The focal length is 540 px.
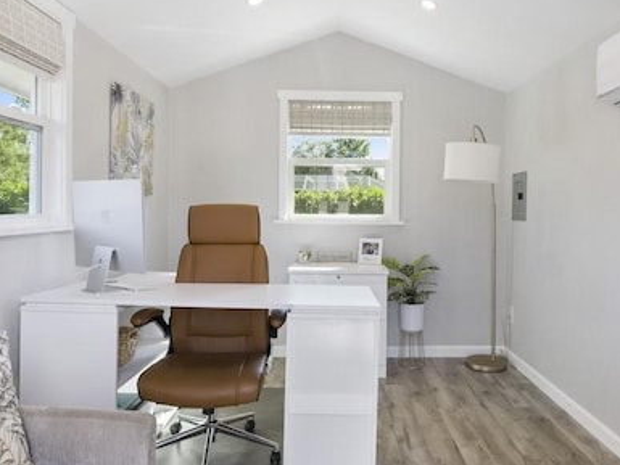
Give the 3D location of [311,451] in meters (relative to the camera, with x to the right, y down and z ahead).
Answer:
(0.01, 0.92, 2.34)

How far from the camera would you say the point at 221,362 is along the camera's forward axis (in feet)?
8.72

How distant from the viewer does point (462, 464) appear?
8.64ft

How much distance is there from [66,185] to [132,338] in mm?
835

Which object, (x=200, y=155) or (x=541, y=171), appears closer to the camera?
(x=541, y=171)

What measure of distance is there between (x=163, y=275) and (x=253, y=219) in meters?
0.68

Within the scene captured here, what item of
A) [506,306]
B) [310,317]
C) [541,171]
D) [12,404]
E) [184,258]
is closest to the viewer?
[12,404]

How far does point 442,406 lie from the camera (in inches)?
134

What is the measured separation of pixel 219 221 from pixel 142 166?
4.13 feet

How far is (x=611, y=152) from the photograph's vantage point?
8.96ft

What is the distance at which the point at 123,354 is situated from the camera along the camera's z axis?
8.95 ft

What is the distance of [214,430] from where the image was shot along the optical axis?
2693 mm

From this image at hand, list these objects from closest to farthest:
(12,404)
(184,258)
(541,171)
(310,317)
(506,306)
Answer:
(12,404) < (310,317) < (184,258) < (541,171) < (506,306)

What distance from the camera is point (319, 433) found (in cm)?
233

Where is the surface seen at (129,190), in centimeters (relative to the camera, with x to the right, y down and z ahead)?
(-78, -19, 241)

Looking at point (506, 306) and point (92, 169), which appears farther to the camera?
point (506, 306)

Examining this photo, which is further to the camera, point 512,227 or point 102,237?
point 512,227

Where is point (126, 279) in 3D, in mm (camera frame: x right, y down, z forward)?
(-940, 236, 2885)

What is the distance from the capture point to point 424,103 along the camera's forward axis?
177 inches

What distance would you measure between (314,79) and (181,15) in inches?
59.2

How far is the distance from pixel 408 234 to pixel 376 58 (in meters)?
1.51

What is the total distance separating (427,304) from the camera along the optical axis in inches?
178

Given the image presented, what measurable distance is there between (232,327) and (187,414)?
764 mm
